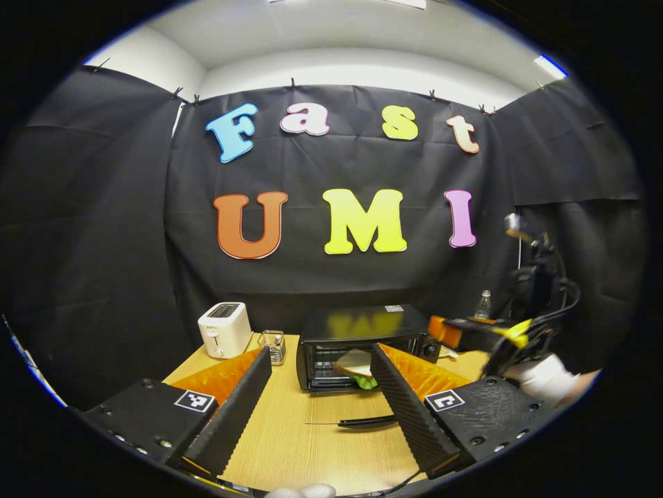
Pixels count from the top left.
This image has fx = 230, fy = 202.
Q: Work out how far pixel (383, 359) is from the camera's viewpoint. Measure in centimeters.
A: 11.8
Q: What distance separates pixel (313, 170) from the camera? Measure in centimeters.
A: 79.6
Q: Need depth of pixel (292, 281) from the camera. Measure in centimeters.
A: 78.8
